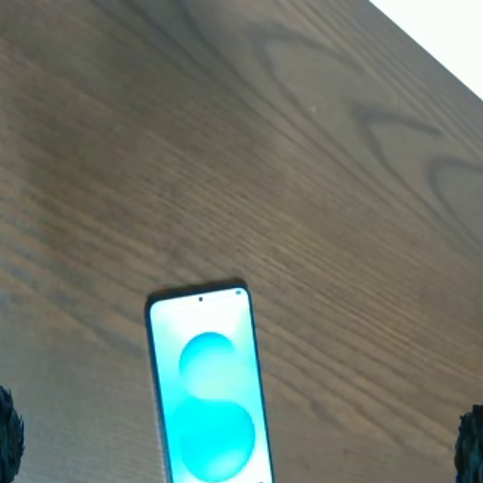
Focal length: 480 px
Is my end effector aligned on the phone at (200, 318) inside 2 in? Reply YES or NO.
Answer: NO.
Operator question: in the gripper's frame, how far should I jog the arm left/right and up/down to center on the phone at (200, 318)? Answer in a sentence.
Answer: To line the gripper up with the phone at (200, 318) in its own frame, it should move 1.0 in to the left and 4.0 in down.
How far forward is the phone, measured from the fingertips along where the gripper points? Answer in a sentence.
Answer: Along the tool axis, the phone sits beyond the tool tip by 8.0 in.
